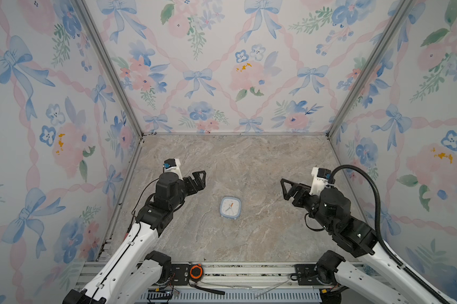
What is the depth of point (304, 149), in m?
1.163
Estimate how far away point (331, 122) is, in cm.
121.0
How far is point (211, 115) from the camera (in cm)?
117.4
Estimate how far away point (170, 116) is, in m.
1.175
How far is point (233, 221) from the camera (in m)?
0.893
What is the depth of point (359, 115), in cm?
102.1
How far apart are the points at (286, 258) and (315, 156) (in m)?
0.591
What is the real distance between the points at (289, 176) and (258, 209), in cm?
25.8
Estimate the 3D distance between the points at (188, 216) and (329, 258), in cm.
57.6
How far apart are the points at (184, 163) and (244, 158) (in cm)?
33.4
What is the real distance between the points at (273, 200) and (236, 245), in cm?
27.8
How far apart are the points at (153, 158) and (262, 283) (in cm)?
80.2
